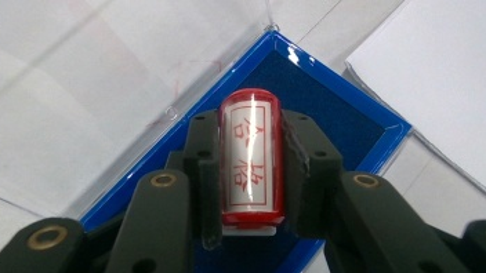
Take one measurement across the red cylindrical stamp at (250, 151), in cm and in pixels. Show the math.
True size ~ 5.1 cm
Edge pixels: (249, 88), (253, 232)
Size in pixels = sqrt((253 - 249)**2 + (232 - 88)**2) = 144 px
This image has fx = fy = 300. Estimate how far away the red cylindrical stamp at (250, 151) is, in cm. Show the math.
Distance from the camera = focal length * true size / size in pixels = 300 * 5.1 / 144 = 10.6 cm
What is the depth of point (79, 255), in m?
0.061
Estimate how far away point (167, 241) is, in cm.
5.9
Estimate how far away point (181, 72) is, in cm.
16.3
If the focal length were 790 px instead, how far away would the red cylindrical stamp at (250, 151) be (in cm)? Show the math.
Distance from the camera = focal length * true size / size in pixels = 790 * 5.1 / 144 = 28.0 cm
